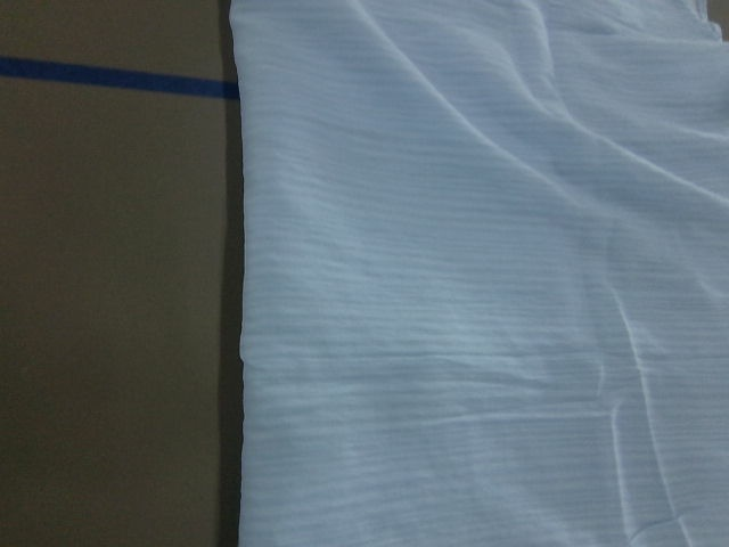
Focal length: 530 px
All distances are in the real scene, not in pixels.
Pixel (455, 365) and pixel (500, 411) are 0.033 m apart.
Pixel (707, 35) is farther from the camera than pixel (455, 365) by 0.132 m.
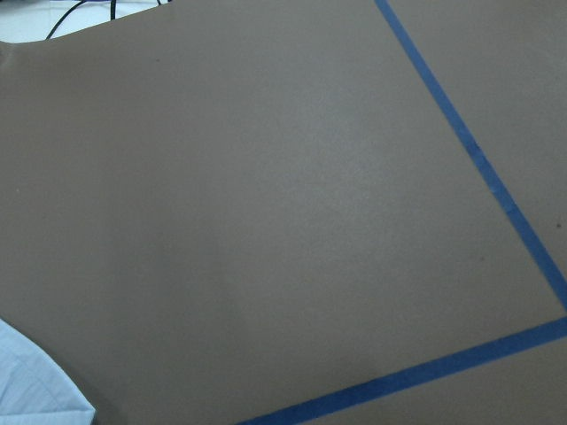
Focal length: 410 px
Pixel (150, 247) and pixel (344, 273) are 0.141 m apart.
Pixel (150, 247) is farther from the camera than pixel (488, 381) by 0.072 m.
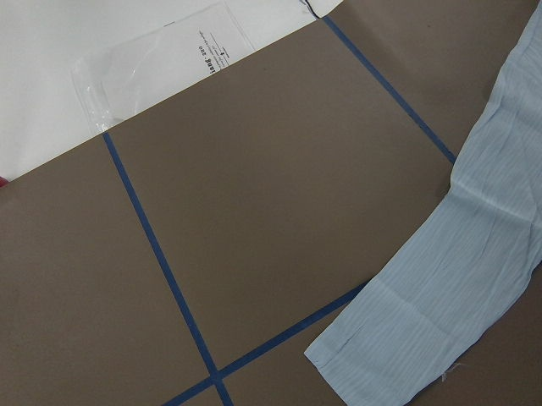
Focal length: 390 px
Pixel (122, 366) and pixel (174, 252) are 0.150 m apart.
